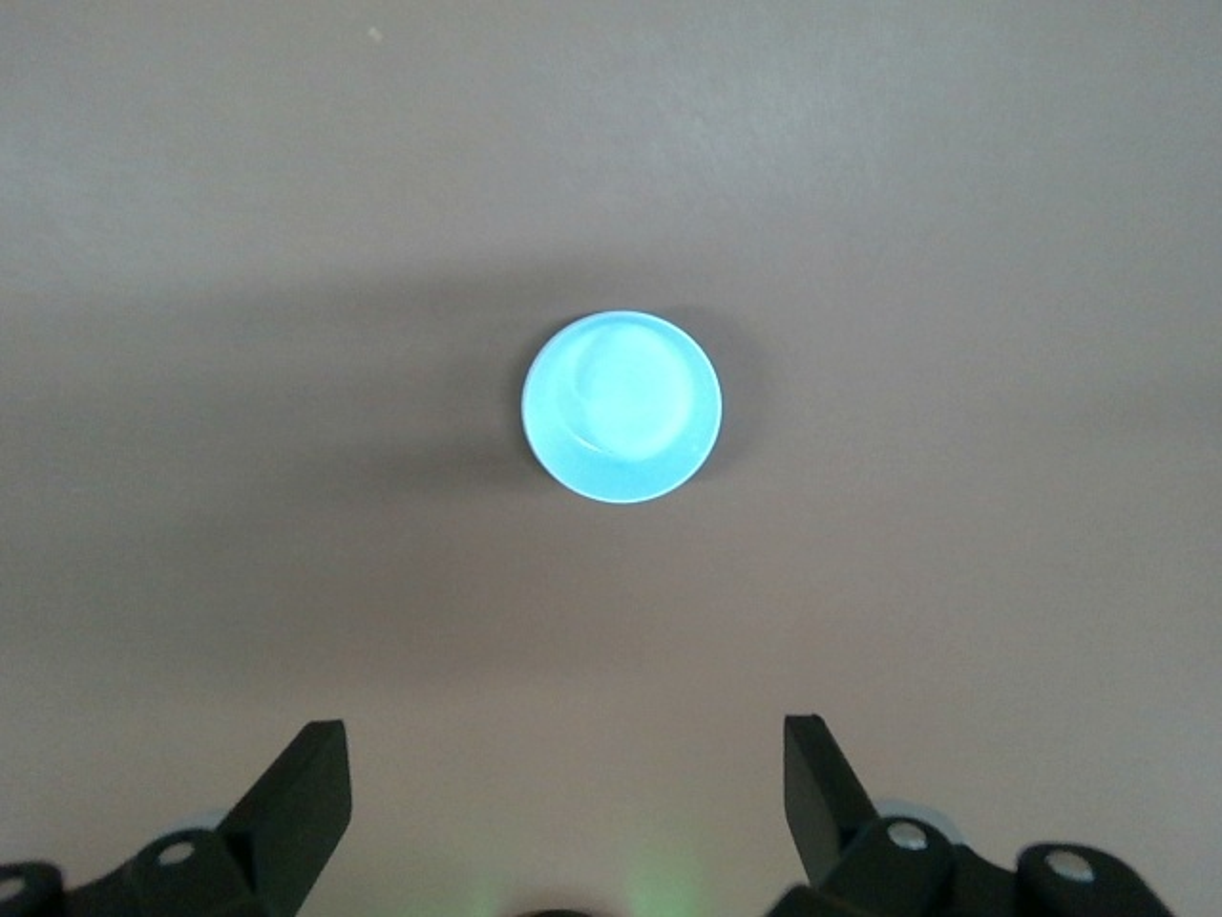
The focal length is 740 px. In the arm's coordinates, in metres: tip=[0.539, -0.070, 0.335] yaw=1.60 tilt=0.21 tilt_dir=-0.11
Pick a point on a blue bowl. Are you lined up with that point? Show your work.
Blue bowl: at (621, 407)
Going straight down, the gripper lands at: (608, 383)
Error right in the image: about 0.008 m
Error up in the image: about -0.017 m
Image right, in the arm's axes = (cos(yaw), sin(yaw)) = (cos(1.60), sin(1.60)) = (-0.029, 1.000)
Image up, in the arm's axes = (-sin(yaw), cos(yaw)) = (-1.000, -0.029)
Move = error right * image right + error up * image up = 0.008 * (-0.029, 1.000) + (-0.017) * (-1.000, -0.029) = (0.017, 0.008) m
New position = tip + move = (0.539, -0.070) + (0.017, 0.008) = (0.556, -0.062) m
Distance to move = sqrt(0.017^2 + 0.008^2) = 0.019 m
Lined up (within 0.02 m)? 0.019 < 0.02, so yes
